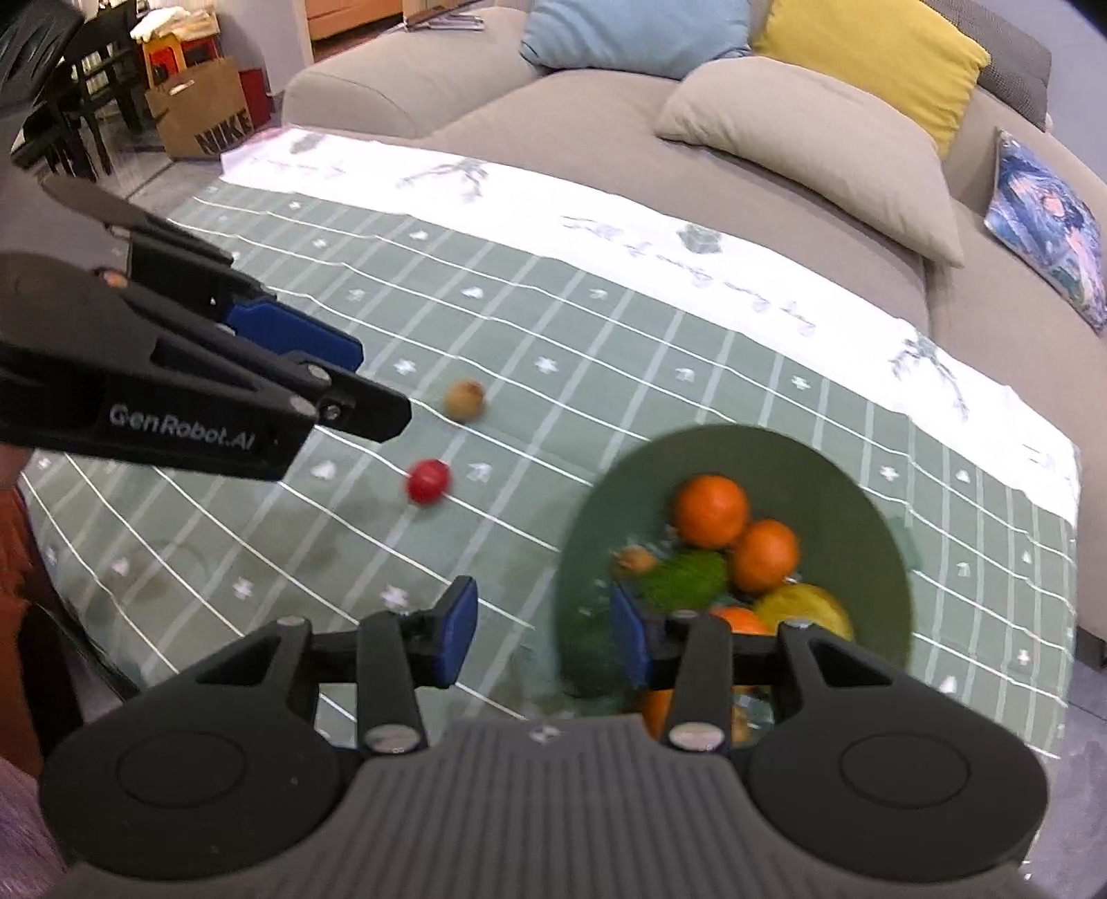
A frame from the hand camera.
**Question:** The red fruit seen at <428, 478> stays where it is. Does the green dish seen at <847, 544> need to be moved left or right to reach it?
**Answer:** left

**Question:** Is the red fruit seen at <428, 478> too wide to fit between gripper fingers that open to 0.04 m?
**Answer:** no

